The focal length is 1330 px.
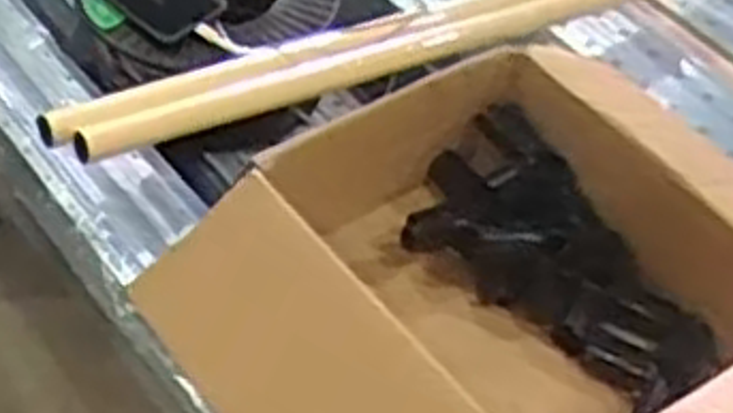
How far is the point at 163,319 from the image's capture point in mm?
958

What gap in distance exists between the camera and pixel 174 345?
3.146 feet

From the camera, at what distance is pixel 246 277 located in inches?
36.67

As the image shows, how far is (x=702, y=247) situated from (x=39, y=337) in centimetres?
53.2

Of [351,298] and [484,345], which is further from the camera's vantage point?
[484,345]

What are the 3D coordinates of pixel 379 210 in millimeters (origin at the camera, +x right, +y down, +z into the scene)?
(10, 3, 1146)

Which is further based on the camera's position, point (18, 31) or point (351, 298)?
point (18, 31)

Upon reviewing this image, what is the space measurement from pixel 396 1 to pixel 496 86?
0.173 m

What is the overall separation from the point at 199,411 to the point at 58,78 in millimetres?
328

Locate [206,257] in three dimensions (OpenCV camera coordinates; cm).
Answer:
(-11.4, 3.7, 94.0)

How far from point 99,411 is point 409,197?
0.312 meters

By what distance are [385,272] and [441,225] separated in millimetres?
59

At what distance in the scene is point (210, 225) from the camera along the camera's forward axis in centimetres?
93.6

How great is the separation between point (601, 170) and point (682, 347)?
15.0 centimetres

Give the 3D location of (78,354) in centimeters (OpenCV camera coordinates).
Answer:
(-23.5, 12.1, 107.3)

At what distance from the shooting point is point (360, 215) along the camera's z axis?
1195 mm

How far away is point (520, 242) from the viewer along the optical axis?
1079mm

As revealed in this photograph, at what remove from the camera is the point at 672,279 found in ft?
3.548

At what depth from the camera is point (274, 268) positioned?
0.924 meters

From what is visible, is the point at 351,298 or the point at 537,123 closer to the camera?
the point at 351,298

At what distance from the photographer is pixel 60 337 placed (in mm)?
1087
